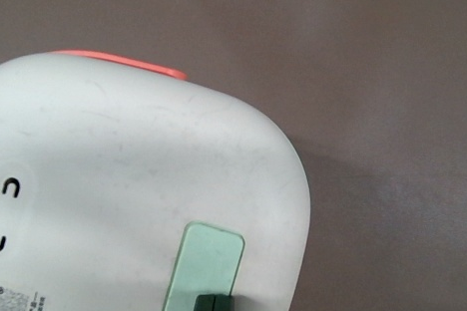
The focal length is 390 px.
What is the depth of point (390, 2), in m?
0.328
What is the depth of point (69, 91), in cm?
17.2
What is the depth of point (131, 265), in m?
0.170
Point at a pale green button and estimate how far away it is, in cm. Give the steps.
Position in the image: (211, 250)
Edges: (174, 269), (233, 285)
Apparent span = sqrt((233 - 174)**2 + (285 - 269)**2) = 61 px
Real span ~ 2.6 cm
Depth = focal length * real span / apparent span = 390 * 2.6 / 61 = 16.6 cm
